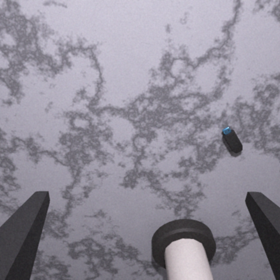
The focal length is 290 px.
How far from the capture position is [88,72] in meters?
0.294

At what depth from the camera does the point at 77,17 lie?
0.268 meters

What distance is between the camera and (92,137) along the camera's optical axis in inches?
13.05

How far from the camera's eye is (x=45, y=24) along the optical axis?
27.0 centimetres

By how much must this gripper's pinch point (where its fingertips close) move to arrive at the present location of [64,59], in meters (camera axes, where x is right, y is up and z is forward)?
(-0.080, 0.106, 0.157)

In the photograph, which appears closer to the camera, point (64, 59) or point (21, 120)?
point (64, 59)

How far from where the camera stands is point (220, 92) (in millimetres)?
312

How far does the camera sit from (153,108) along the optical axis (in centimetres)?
31.8

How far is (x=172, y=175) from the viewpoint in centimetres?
36.4

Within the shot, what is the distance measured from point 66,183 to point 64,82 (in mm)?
133

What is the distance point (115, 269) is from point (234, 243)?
186 mm

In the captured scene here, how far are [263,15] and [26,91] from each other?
9.73 inches

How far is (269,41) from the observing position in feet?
0.947

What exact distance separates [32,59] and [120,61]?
3.48 inches

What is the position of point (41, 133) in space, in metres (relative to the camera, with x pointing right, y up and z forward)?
(-0.114, 0.007, 0.326)

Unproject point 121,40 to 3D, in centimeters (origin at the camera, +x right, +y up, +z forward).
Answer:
(-1.9, 9.8, 28.0)

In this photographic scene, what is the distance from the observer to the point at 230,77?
0.305 meters

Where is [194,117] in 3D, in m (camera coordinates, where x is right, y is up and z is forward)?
(0.060, 0.026, 0.325)

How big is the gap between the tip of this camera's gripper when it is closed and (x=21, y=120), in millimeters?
236

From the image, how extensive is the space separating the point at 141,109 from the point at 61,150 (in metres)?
0.106

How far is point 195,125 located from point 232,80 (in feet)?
0.205
